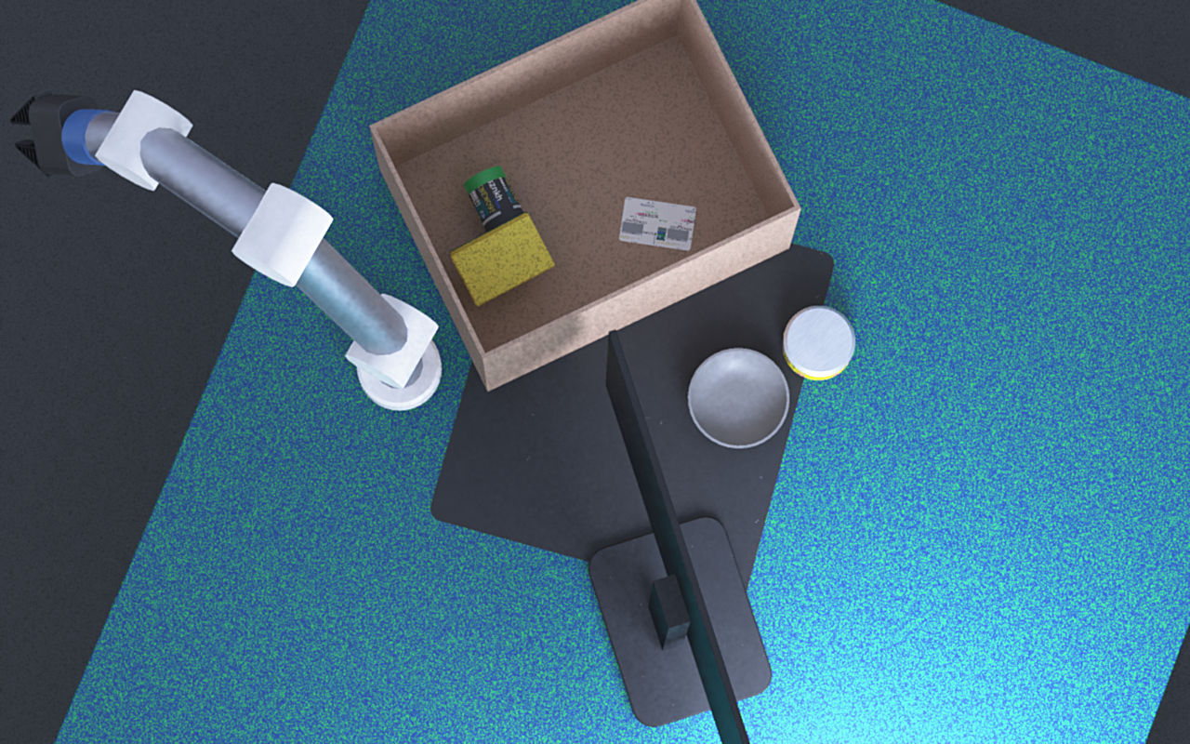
- Tell me the width of the can at (818,342) in the real world. Use feet.
- I'd say 0.3 feet.
- Before I pick it up, is the sponge at (501,259) wider than 0.1 feet? (yes/no)
- yes
